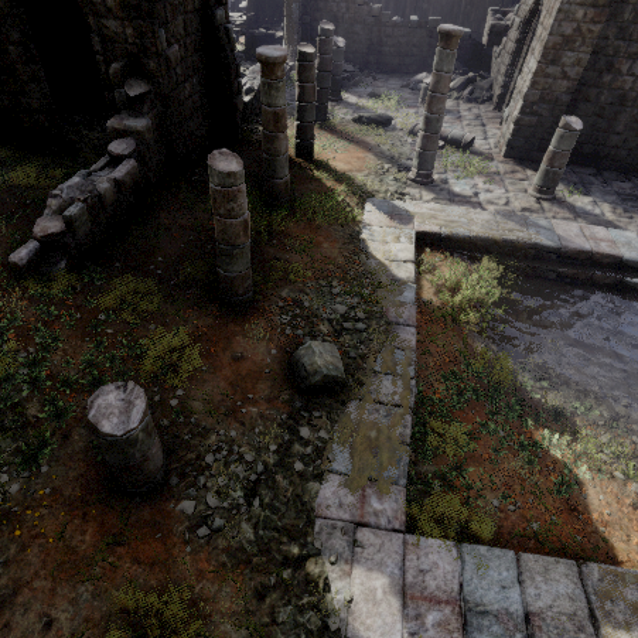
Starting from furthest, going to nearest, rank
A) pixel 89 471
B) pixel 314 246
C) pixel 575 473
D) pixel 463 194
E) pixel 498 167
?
1. pixel 498 167
2. pixel 463 194
3. pixel 314 246
4. pixel 575 473
5. pixel 89 471

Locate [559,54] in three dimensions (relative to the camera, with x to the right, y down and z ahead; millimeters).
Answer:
(6776, -7483, 12600)

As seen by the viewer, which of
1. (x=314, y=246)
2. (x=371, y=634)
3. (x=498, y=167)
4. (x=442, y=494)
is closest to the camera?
(x=371, y=634)

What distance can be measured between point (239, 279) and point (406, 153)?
9.67m

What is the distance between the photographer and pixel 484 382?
8013 mm

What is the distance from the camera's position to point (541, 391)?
8056mm

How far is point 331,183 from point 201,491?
28.5ft

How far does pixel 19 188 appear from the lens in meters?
8.60

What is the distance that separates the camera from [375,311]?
8724mm

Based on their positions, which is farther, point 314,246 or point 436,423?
point 314,246

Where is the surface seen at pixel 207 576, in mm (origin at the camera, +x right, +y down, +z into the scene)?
(-1230, 2815, 5064)

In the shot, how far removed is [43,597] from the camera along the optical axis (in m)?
4.59

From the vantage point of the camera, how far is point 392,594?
5231 millimetres

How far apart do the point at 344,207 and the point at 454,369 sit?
5.28m

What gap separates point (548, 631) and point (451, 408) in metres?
3.11

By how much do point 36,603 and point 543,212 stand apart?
13.1 meters

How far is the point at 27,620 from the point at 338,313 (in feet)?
19.5

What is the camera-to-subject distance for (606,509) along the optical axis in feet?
21.1

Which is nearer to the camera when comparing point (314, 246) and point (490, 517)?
point (490, 517)

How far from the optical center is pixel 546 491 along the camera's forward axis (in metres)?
6.56

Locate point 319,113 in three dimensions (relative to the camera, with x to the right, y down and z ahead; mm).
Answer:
(-1, -7215, 15589)

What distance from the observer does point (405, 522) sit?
581cm

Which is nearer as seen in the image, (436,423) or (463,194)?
(436,423)
